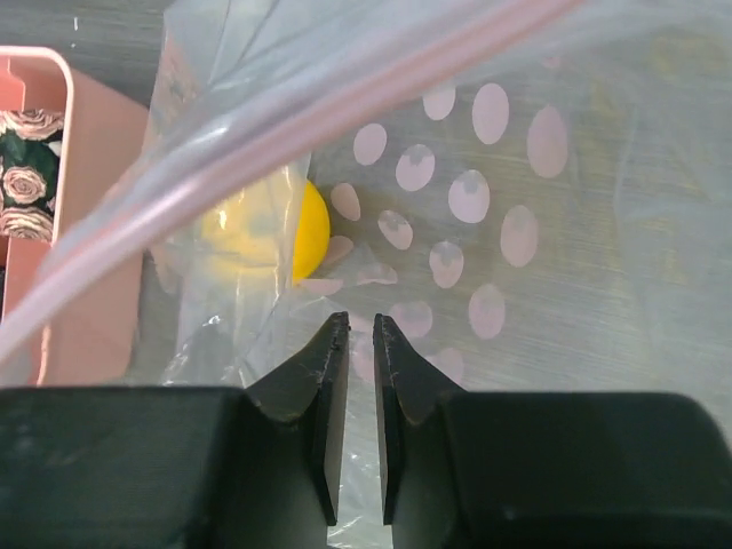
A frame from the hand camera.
z offset pixel column 185, row 36 from pixel column 625, row 361	0.083 meters
range to pixel column 53, row 195	0.270 meters
direct distance pixel column 53, row 195–pixel column 185, row 36	0.158 meters
lens-to-pixel column 479, row 50 distance	0.271 meters
distance camera to pixel column 292, row 321	0.317 meters
